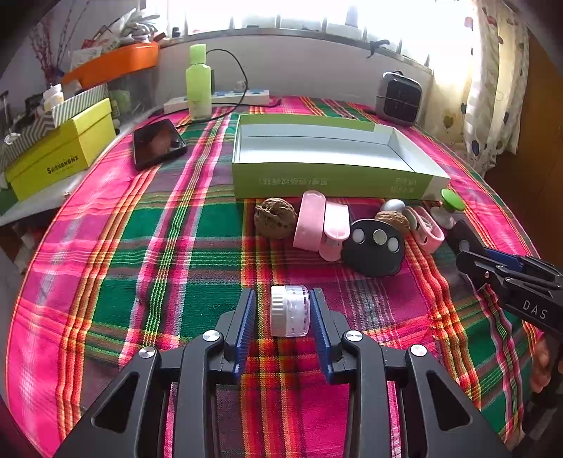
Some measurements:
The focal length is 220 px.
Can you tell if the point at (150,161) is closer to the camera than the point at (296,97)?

yes

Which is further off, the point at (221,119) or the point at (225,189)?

the point at (221,119)

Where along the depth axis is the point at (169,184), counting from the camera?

8.0 inches

